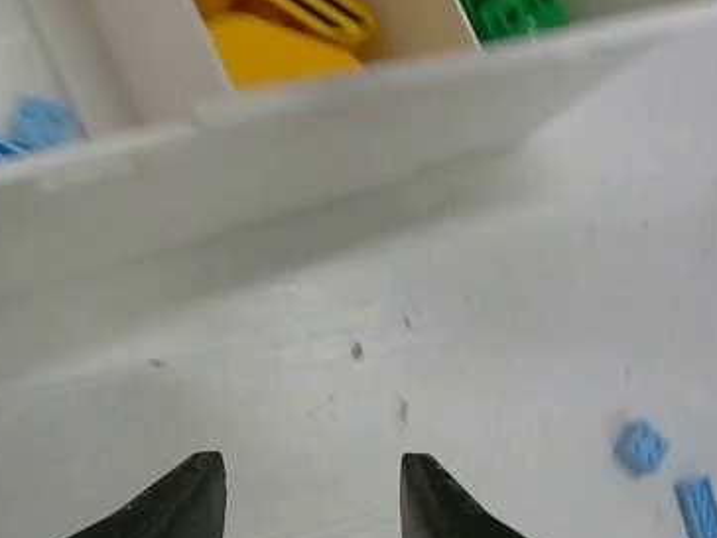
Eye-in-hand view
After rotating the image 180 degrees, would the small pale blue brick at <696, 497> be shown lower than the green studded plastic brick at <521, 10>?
No
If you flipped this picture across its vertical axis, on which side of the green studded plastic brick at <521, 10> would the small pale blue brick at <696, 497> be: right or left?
Left
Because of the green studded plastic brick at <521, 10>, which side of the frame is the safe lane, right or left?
Left
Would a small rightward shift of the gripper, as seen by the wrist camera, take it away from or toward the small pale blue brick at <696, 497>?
Toward
